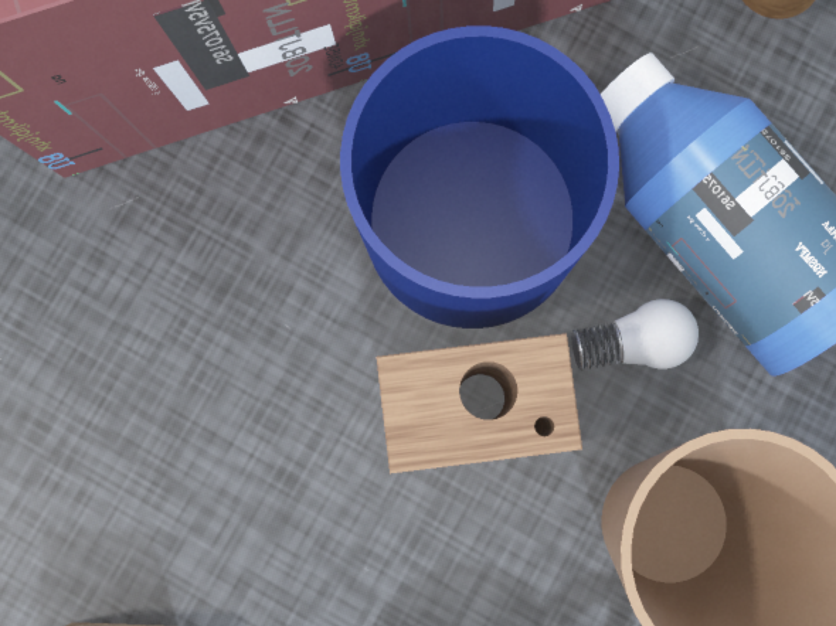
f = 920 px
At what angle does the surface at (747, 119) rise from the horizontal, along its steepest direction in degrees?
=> roughly 31°
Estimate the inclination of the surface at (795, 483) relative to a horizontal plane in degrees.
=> roughly 83°
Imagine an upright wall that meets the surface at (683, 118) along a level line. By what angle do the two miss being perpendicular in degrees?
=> roughly 35°
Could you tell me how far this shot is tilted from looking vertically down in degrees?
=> roughly 8°
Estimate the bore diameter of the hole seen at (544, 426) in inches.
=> roughly 0.3 inches
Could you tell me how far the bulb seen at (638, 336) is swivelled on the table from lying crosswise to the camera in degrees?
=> roughly 10°
